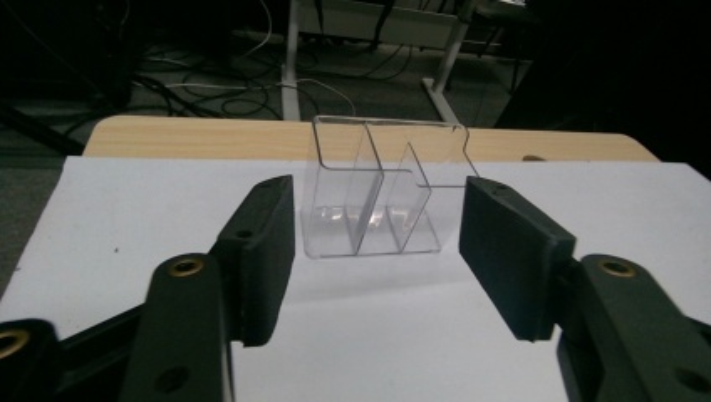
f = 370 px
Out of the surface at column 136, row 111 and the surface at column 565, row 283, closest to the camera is the surface at column 565, row 283.
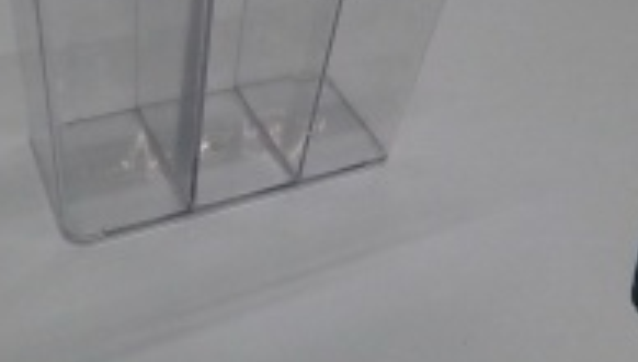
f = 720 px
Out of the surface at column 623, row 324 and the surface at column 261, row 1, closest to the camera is the surface at column 261, row 1.
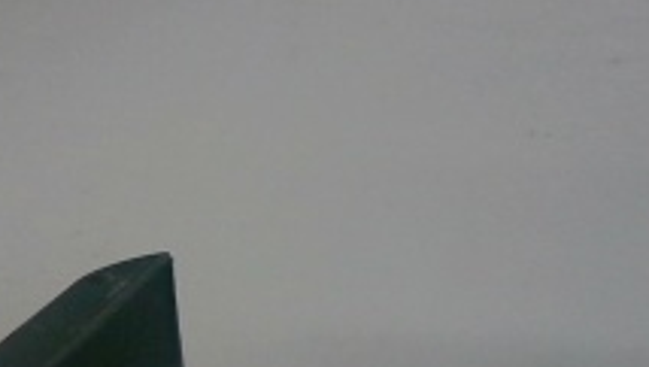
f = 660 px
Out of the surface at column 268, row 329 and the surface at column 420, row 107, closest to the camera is the surface at column 268, row 329.
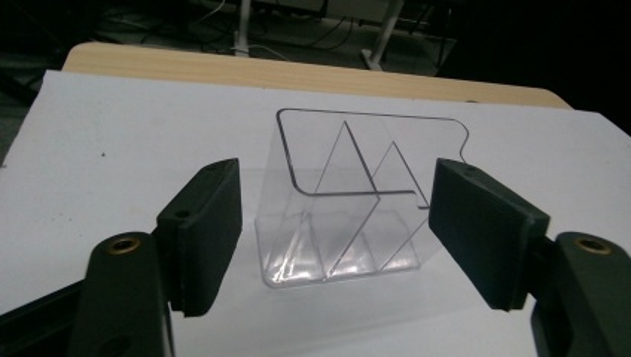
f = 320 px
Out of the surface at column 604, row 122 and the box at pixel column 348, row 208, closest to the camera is the box at pixel column 348, row 208.
